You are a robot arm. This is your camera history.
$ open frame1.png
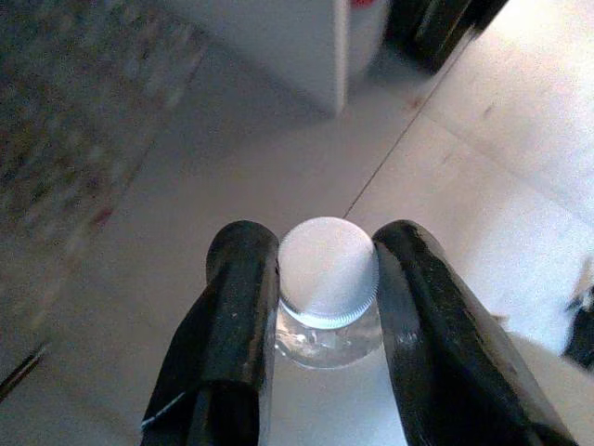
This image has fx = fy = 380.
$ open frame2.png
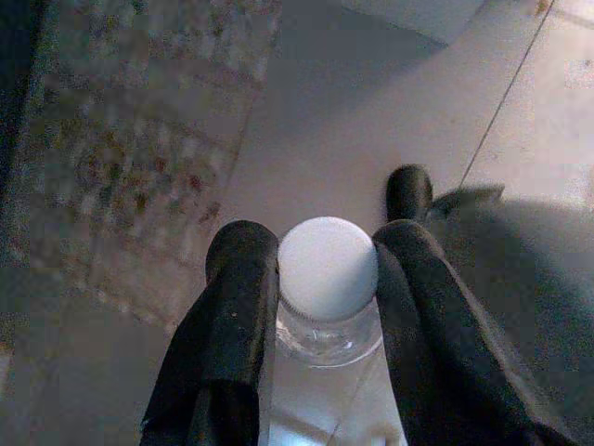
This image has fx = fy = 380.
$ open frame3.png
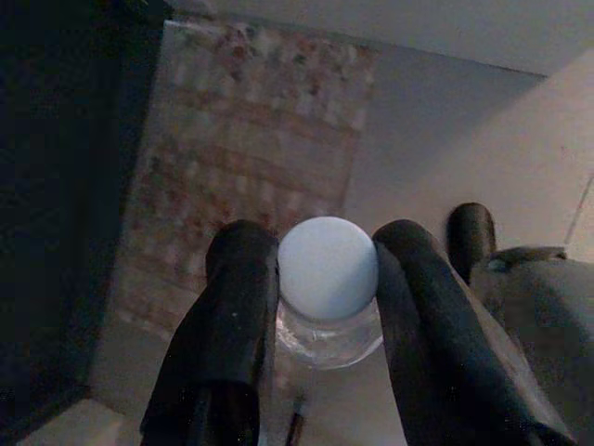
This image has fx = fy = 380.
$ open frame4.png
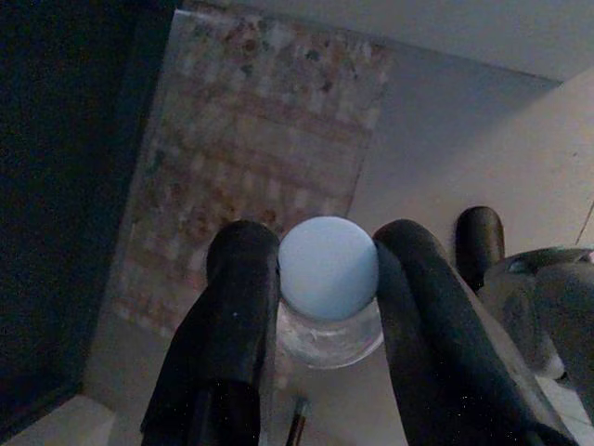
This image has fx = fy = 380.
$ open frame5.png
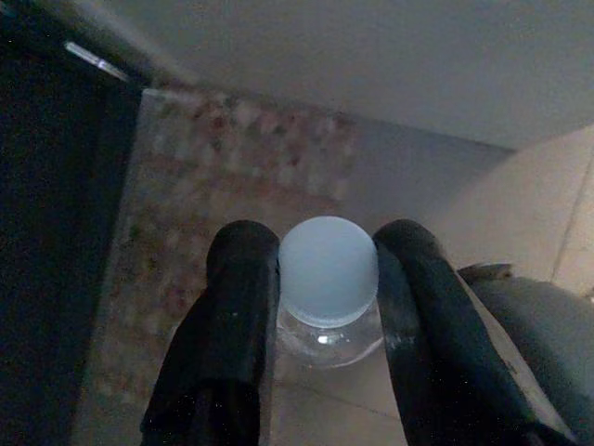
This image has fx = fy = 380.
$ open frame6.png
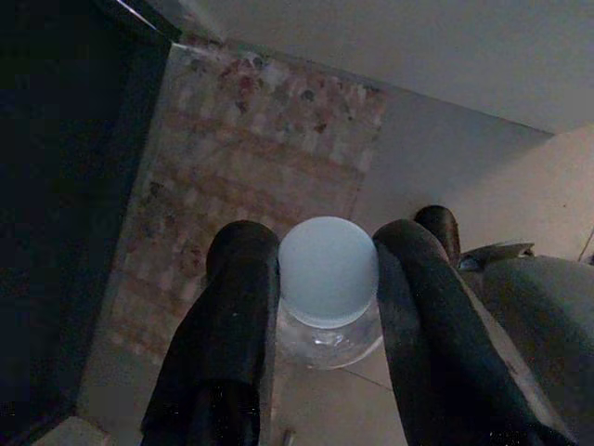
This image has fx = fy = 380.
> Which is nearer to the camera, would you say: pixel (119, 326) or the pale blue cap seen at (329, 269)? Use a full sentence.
Checking pixel (119, 326) against the pale blue cap seen at (329, 269), the one with less depth is the pale blue cap seen at (329, 269).
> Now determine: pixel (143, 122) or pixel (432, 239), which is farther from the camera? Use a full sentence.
When pixel (143, 122) and pixel (432, 239) are compared by camera distance, the farther is pixel (143, 122).
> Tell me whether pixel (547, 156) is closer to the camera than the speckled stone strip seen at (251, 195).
yep
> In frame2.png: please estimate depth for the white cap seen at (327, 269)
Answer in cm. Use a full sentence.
The white cap seen at (327, 269) has a depth from the camera of 9.7 cm.
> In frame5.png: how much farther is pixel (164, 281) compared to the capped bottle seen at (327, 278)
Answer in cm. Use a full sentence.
Relative to the camera, pixel (164, 281) is deeper than the capped bottle seen at (327, 278) by 65.6 cm.
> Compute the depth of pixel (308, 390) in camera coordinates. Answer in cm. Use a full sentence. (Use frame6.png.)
The camera sees pixel (308, 390) at a depth of 71.3 cm.
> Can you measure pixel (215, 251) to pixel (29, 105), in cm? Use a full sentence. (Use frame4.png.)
As the crow flies, pixel (215, 251) to pixel (29, 105) is 62.4 cm.
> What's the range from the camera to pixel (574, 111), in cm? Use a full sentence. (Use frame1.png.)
From the lens, pixel (574, 111) is about 61.2 cm away.
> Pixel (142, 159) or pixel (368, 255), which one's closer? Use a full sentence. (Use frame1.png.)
When pixel (368, 255) and pixel (142, 159) are compared by distance to the camera, the closer is pixel (368, 255).
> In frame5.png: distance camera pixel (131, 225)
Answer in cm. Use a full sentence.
Pixel (131, 225) has a depth from the camera of 76.3 cm.
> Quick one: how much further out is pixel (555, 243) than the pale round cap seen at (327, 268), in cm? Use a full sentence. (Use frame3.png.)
Subtracting the depth of the pale round cap seen at (327, 268) from that of pixel (555, 243) gives 50.6 cm.
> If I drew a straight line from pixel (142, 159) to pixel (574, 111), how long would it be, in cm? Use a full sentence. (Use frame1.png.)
Measured in 3D, the distance from pixel (142, 159) to pixel (574, 111) is 74.7 cm.
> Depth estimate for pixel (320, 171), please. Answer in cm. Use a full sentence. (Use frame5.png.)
The range from the camera to pixel (320, 171) is 67.9 cm.
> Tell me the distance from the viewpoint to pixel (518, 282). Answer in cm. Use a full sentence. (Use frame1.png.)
Looking through the camera, pixel (518, 282) is about 61.8 cm away.
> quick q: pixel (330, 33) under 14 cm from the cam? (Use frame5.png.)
nope
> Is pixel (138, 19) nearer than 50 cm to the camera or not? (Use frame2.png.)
nope
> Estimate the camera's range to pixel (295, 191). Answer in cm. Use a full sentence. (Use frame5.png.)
The distance between the camera and pixel (295, 191) comes out to 68.9 cm.
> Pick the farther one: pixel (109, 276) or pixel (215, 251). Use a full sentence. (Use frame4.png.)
When pixel (109, 276) and pixel (215, 251) are compared by camera distance, the farther is pixel (109, 276).
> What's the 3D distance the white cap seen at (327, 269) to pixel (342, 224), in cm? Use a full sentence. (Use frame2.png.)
The actual distance between the white cap seen at (327, 269) and pixel (342, 224) is close to 1.3 cm.
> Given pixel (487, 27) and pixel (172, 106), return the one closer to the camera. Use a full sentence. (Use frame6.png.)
Of pixel (487, 27) and pixel (172, 106), the camera is closer to pixel (487, 27).
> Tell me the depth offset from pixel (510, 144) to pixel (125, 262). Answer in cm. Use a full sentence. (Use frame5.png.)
Measured from the camera, pixel (125, 262) sits behind pixel (510, 144) by 18.3 cm.
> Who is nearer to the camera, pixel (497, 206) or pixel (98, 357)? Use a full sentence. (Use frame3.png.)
Of pixel (98, 357) and pixel (497, 206), the one nearer the lens is pixel (497, 206).
